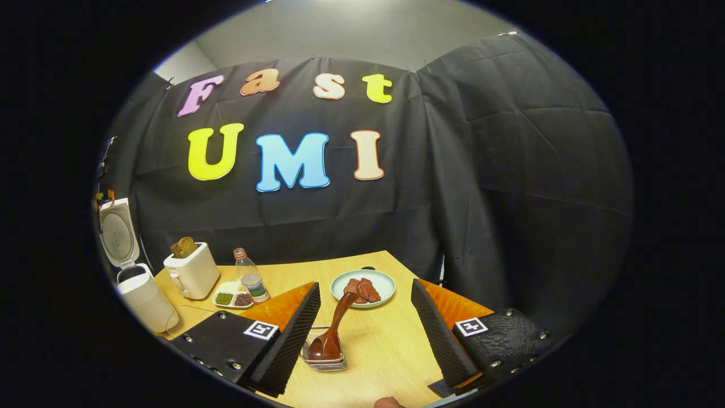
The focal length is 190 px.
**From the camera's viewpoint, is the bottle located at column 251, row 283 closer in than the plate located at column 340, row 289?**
Yes.

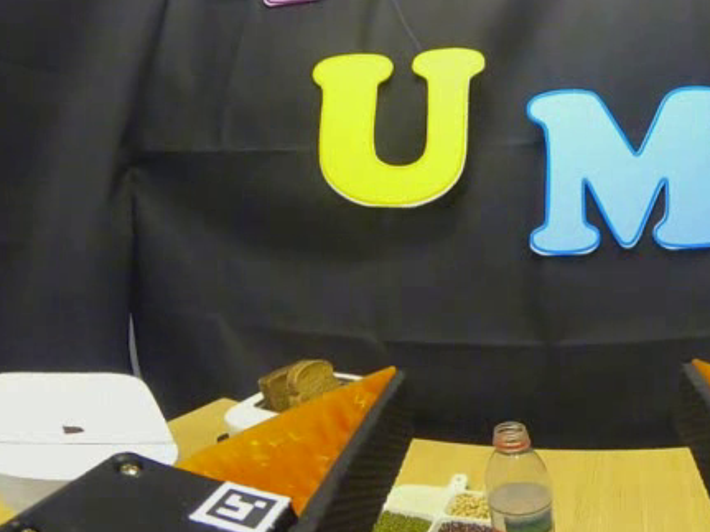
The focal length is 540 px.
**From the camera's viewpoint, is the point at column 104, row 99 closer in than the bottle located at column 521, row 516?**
No.

